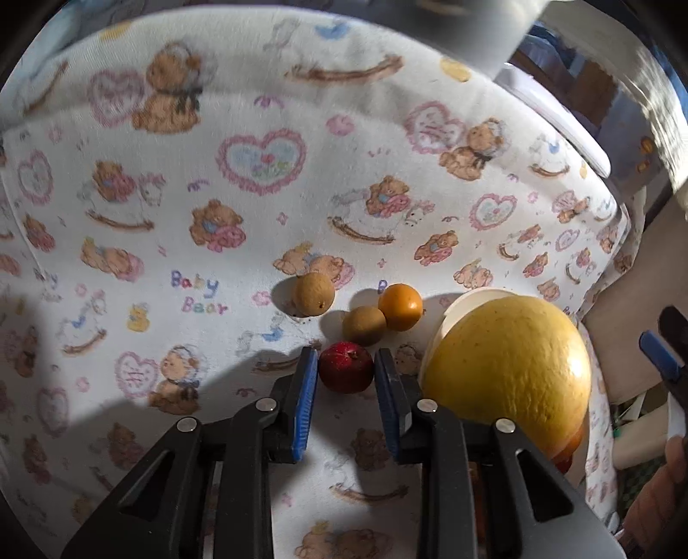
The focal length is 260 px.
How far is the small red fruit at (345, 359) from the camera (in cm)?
12.0
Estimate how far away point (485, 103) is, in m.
0.08
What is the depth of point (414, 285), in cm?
18.5
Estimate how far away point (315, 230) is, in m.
0.13
